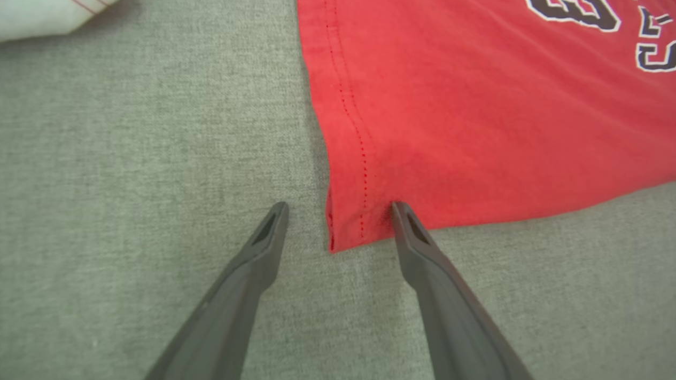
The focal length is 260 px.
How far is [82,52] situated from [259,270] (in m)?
0.11

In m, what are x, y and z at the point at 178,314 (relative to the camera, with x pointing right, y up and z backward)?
(-0.053, -0.041, -0.085)

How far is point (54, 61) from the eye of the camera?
0.301 feet

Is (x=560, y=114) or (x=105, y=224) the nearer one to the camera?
(x=105, y=224)

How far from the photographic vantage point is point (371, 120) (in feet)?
0.35

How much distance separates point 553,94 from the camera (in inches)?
5.13

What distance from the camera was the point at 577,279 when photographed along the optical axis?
11.7 cm

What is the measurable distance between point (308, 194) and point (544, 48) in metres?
0.15

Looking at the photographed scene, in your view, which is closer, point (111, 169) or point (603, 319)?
point (111, 169)

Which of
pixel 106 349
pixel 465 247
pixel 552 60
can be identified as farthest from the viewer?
pixel 552 60

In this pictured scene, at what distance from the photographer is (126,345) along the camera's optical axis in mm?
81

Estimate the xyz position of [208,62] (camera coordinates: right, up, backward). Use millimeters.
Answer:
(-52, 51, -102)

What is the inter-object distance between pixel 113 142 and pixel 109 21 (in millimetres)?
55

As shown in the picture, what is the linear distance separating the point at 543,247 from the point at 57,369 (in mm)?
187

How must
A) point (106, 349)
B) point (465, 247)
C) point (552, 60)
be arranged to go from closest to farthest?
point (106, 349) → point (465, 247) → point (552, 60)

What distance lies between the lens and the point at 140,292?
8.4 centimetres

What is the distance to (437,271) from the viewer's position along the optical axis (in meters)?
0.07

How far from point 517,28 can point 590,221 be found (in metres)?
0.11

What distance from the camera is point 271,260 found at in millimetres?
81

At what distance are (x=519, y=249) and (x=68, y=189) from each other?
0.574ft

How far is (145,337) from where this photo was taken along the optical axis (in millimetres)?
82

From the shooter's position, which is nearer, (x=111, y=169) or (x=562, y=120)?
(x=111, y=169)

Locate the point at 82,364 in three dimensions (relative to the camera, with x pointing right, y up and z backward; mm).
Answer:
(-81, -56, -78)
